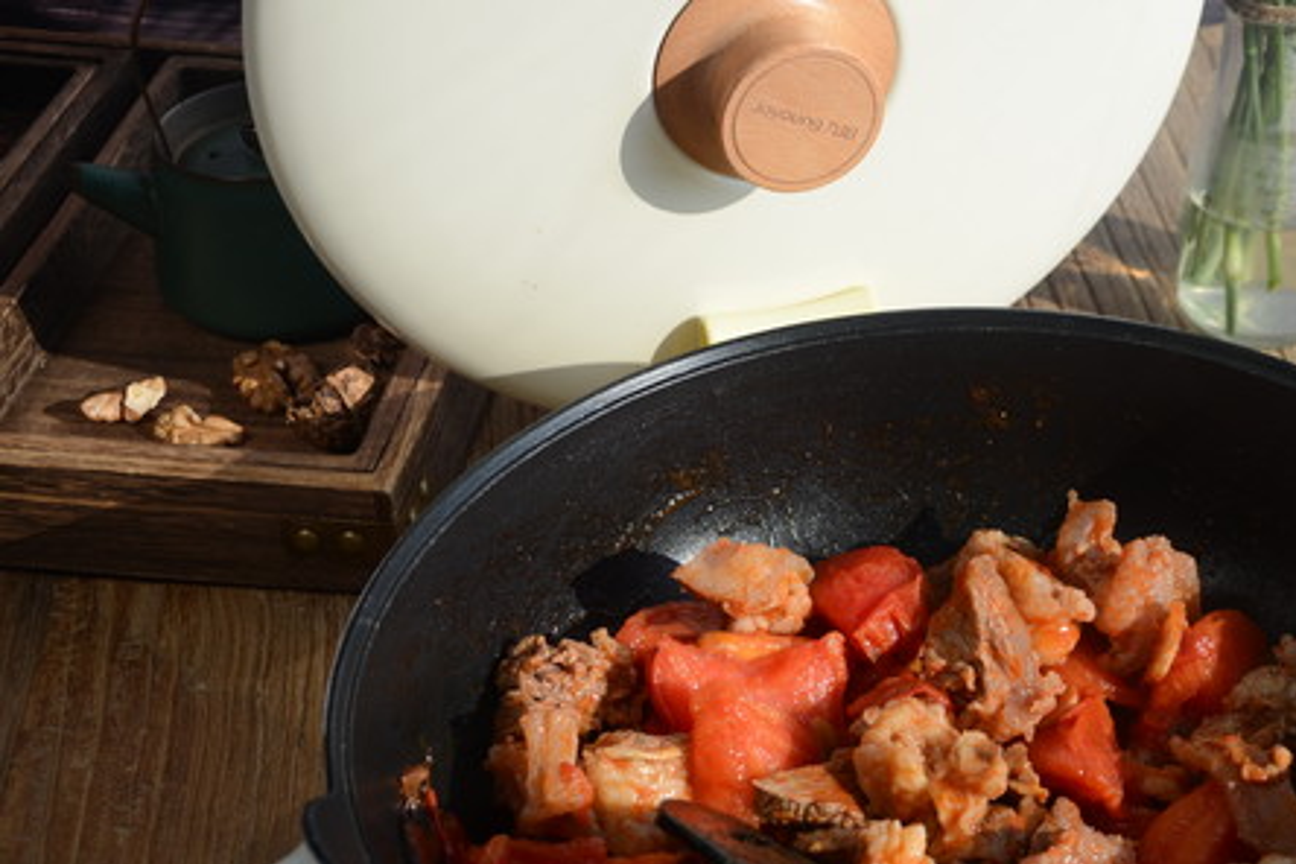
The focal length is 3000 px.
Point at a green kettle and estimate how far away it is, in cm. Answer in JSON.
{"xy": [223, 229], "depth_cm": 86.2}
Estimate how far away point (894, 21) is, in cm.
77.6
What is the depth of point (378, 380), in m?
0.86
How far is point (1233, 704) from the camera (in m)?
0.76
